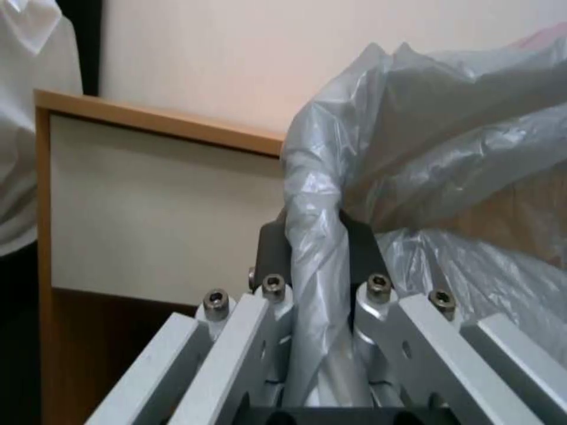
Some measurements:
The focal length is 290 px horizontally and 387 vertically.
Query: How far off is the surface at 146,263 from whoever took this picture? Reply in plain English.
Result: The camera is separated from the surface at 146,263 by 32.7 centimeters.
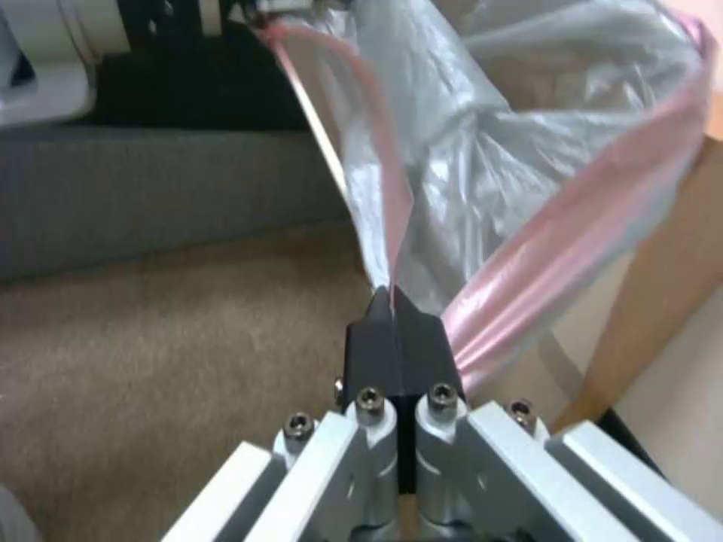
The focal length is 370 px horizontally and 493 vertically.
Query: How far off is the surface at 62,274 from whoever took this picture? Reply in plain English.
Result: The camera is separated from the surface at 62,274 by 58.9 centimeters.
